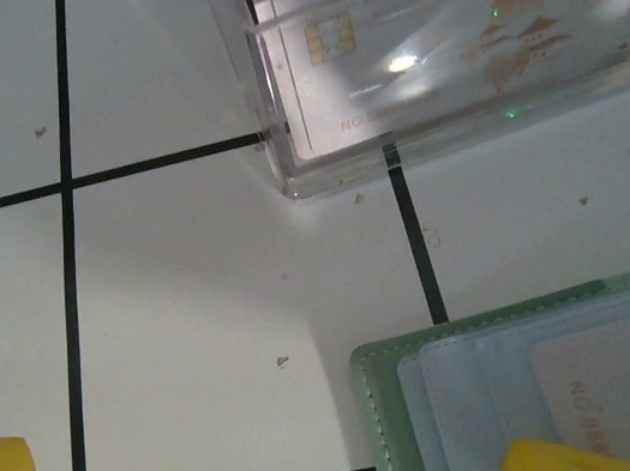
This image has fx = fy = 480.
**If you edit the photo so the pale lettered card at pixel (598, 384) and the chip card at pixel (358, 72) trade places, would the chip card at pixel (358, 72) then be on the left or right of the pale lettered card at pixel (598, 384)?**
Right.

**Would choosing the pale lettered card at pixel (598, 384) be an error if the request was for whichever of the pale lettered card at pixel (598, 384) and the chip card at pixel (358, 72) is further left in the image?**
Yes.

